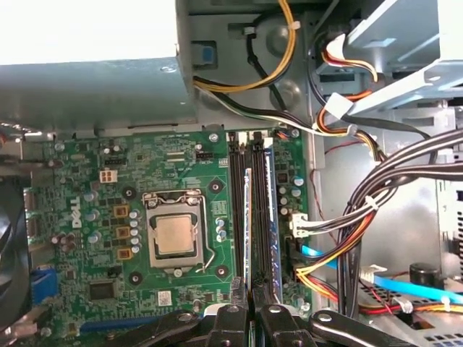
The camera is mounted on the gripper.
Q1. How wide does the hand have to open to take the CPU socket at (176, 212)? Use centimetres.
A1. Best guess: 5.0 cm.

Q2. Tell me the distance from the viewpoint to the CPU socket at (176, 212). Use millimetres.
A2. About 248 mm.

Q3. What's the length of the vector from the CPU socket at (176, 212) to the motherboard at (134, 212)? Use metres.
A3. Straight line: 0.035 m.

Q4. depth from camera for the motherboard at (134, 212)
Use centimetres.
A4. 24.3 cm or so.

